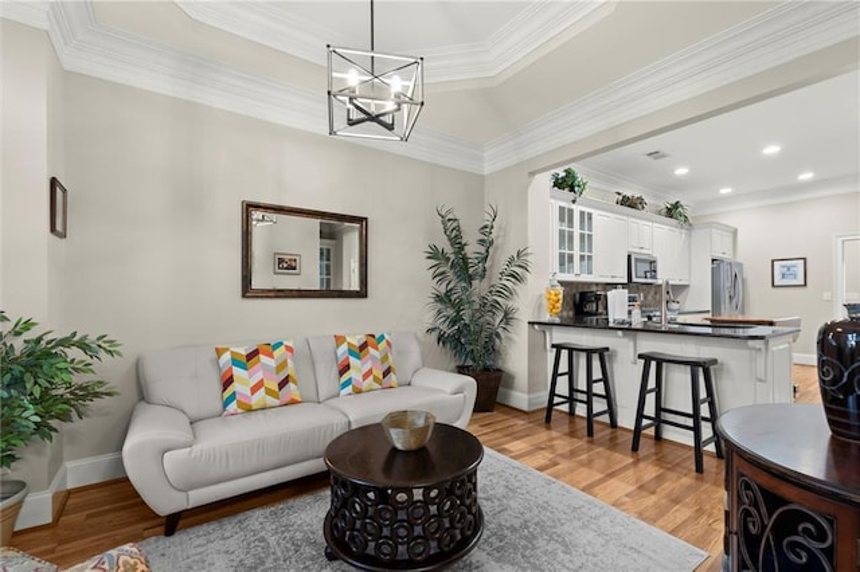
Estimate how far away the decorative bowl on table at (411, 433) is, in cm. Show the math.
Opposite edges: (380, 423), (434, 423)
Real size ≈ 26.0 cm
Size in the image = 434 − 380 = 54 px
Focal length ≈ 400 px
Distance = focal length × real size ÷ size in the image = 400 × 26.0 ÷ 54 = 192.6 cm
